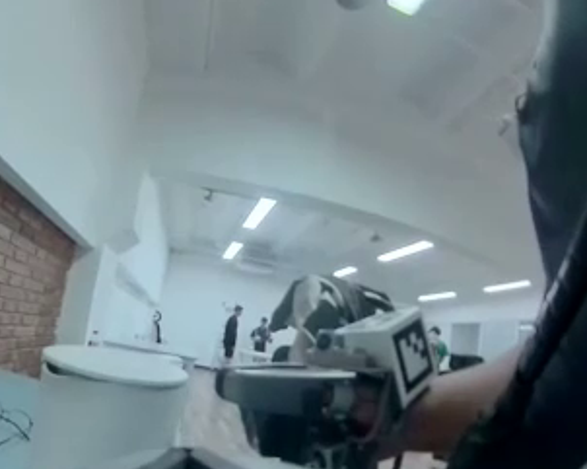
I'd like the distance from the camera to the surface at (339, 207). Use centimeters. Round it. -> 247 cm
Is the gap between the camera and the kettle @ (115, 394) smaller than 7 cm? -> no
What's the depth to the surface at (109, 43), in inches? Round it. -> 51 in
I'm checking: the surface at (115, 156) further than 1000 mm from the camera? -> yes
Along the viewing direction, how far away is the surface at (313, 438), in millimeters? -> 214 mm
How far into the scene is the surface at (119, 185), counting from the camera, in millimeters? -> 1717 mm
